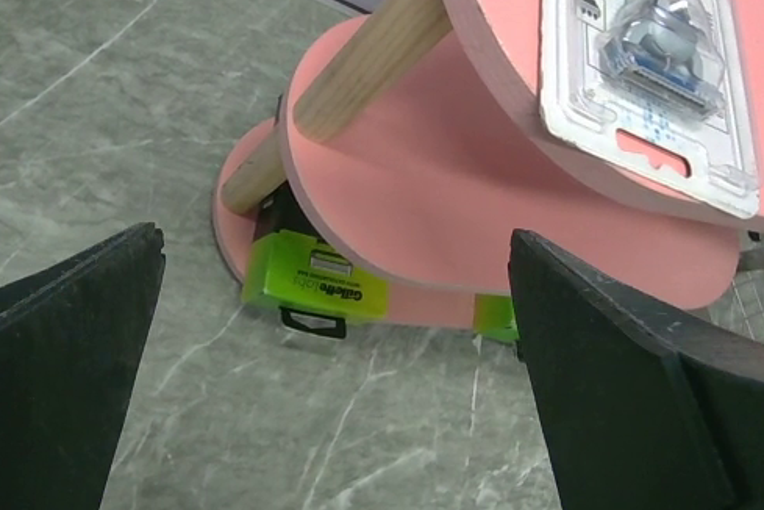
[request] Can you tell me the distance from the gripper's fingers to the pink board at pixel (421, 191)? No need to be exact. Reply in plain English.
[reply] Distance from the fingertips to the pink board at pixel (421, 191): 9 inches.
